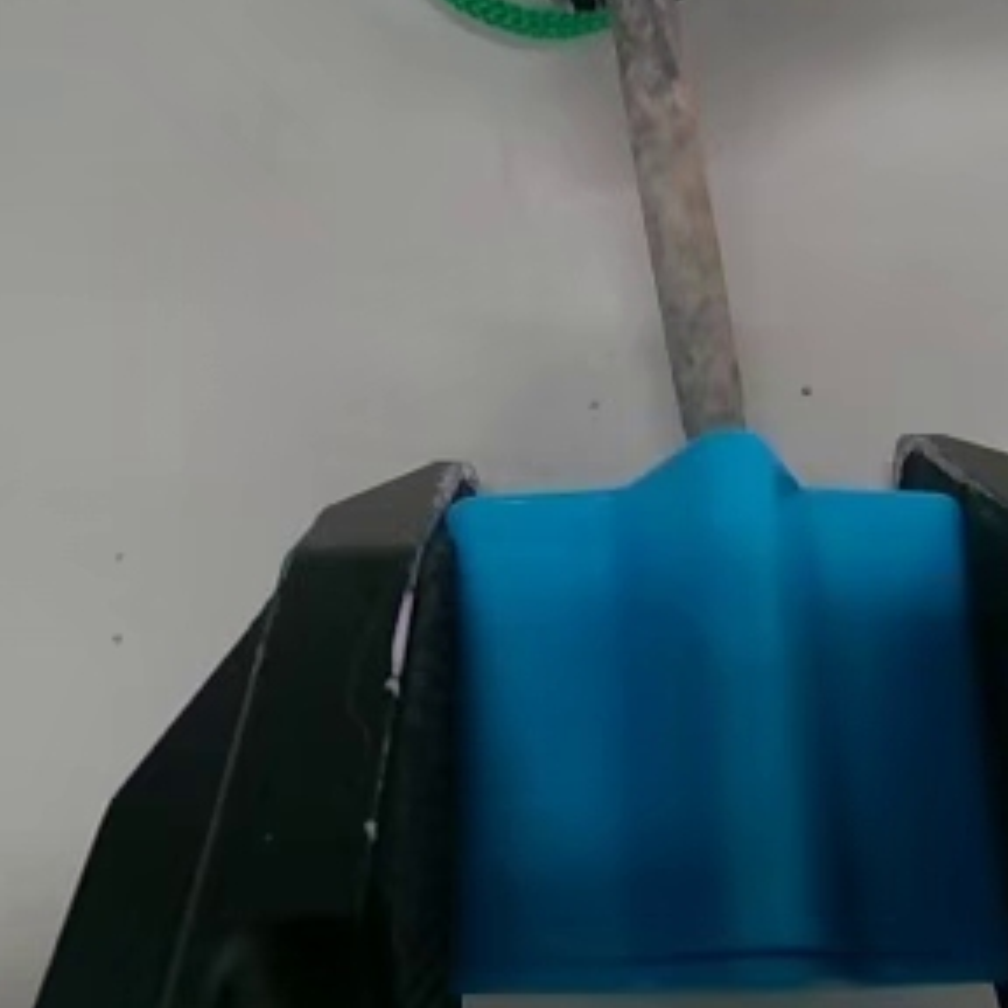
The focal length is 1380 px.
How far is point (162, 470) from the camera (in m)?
0.104
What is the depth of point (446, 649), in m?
0.079
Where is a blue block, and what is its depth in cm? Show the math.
Location: (719, 712)
Endpoints: (721, 435), (732, 985)
Size in the image = sqrt((732 - 721)^2 + (985 - 435)^2) = 550 px
Real size: about 3.0 cm
Distance from the camera = focal length * real size / size in the image = 1380 * 3.0 / 550 = 7.5 cm
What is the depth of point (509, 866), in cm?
7.5
